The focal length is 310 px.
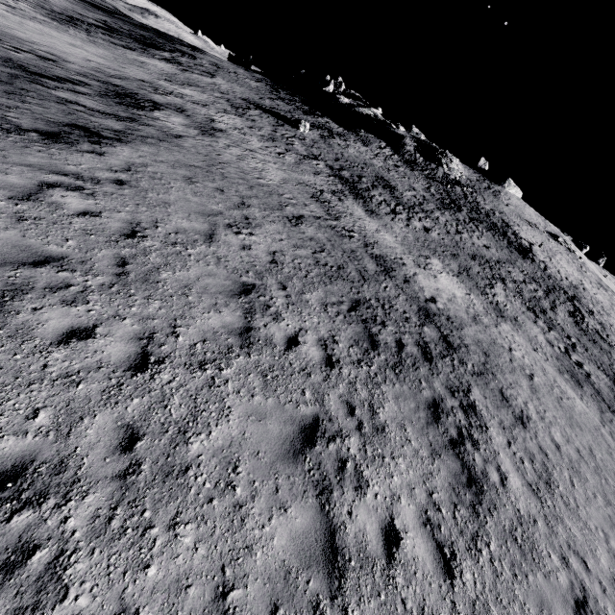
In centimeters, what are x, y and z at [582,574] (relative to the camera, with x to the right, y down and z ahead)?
(554, 537, 619)

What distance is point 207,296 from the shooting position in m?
7.12

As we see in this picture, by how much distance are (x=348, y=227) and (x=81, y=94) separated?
45.5 ft

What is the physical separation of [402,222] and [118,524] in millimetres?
24777

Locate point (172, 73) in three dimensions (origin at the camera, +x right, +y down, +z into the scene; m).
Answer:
(-12.83, -22.23, 29.22)

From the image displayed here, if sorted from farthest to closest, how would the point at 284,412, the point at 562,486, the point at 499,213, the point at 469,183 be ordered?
the point at 469,183 > the point at 499,213 > the point at 562,486 > the point at 284,412

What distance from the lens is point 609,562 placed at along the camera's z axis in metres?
6.88

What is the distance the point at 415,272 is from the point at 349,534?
47.1 feet

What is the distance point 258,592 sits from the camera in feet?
11.3

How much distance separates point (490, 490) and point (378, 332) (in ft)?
15.6

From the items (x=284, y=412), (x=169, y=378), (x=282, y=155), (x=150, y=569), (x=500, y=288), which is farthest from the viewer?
(x=282, y=155)

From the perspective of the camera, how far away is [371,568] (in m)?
4.25

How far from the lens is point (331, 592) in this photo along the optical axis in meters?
3.79

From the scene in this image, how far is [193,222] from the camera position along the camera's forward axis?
952cm

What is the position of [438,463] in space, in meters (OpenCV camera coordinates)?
(2.82, 3.36, 6.61)

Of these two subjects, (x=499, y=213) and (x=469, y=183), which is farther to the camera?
(x=469, y=183)

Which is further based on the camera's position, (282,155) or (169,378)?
(282,155)

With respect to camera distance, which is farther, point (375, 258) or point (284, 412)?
point (375, 258)

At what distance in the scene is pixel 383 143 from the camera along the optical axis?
47031 millimetres

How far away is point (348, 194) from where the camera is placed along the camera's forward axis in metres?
23.8

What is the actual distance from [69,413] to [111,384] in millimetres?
629

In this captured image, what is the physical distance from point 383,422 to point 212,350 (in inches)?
156

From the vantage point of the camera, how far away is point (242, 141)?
21578mm
